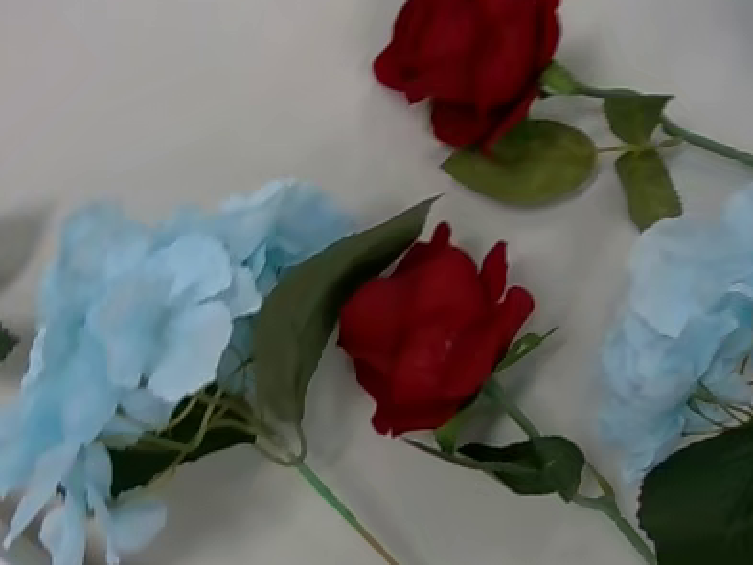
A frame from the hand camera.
the red rose at (424, 339) breadth (mm):
80
viewer distance to the red rose at (424, 339) (mm):
293
